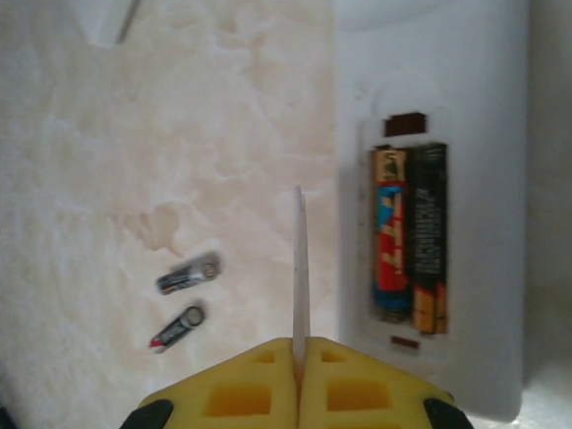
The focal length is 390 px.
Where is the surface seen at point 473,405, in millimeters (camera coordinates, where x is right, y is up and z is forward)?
(44, -45, 89)

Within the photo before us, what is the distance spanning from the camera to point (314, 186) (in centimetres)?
13.9

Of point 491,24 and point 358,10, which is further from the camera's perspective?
point 358,10

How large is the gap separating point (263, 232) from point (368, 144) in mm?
69

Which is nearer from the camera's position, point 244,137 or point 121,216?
point 244,137

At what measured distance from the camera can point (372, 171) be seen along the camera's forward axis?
10.2 centimetres

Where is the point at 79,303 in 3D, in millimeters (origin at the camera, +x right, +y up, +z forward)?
(-158, -68, 296)

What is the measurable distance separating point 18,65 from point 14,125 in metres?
0.06

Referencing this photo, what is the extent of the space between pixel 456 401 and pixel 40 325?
38.5cm

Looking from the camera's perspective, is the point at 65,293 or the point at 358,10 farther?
the point at 65,293

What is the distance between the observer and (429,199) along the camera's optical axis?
0.303 ft

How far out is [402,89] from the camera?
0.10 meters

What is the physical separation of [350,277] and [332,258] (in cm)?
2.8

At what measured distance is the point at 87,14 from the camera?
0.22 meters

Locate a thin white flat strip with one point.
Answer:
(299,267)

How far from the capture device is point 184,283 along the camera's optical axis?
184 millimetres

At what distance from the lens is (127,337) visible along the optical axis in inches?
9.67

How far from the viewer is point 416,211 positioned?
94mm
